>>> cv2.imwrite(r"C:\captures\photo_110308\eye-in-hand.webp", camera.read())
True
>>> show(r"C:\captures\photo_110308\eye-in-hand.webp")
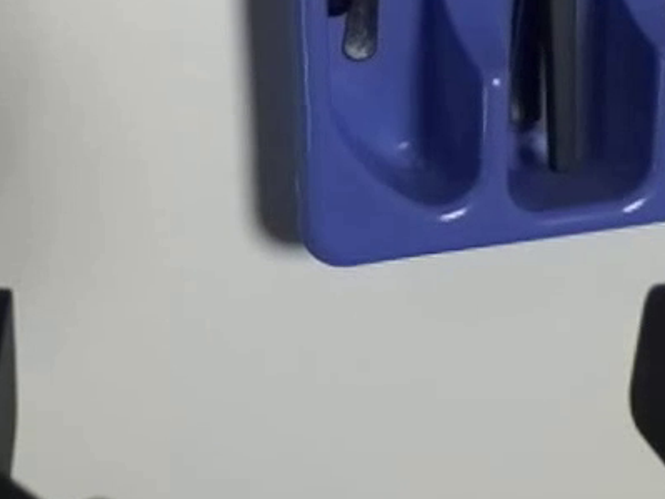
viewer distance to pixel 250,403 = 51.9 centimetres
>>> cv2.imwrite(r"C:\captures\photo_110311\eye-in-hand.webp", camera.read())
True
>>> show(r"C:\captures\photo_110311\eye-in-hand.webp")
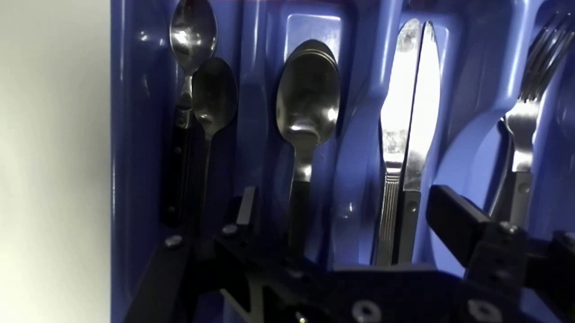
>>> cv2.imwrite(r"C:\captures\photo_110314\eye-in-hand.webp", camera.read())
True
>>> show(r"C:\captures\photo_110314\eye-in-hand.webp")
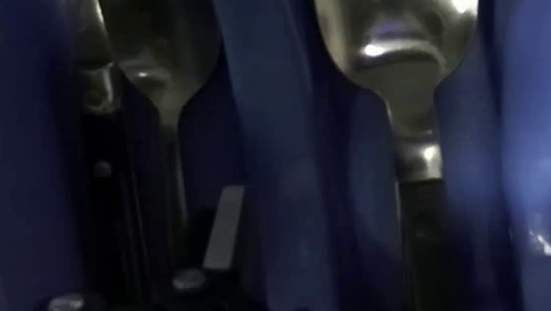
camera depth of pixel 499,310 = 18.0 centimetres
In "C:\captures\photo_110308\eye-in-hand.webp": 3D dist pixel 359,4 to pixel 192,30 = 6.5 centimetres
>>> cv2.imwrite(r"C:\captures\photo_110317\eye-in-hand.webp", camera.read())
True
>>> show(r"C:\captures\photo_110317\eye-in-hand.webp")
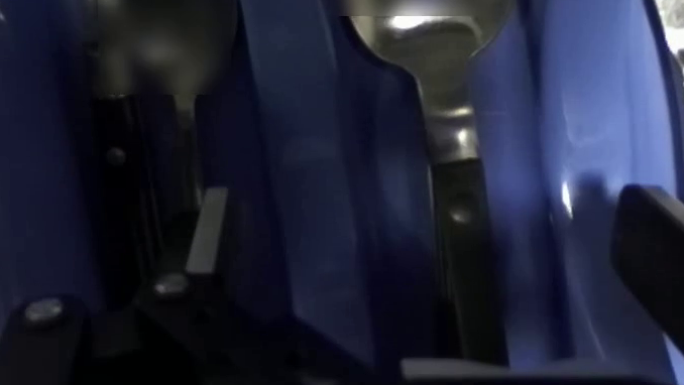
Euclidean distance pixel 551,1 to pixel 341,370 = 10.1 centimetres
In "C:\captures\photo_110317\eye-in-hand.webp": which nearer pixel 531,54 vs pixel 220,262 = pixel 220,262
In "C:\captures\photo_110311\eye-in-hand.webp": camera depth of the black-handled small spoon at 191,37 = 18.6 centimetres
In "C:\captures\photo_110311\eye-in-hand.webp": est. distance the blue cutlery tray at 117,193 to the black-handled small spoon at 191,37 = 10.1 centimetres
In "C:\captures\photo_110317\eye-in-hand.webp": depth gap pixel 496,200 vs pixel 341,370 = 8.3 centimetres
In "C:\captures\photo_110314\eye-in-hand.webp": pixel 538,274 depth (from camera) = 17.3 centimetres
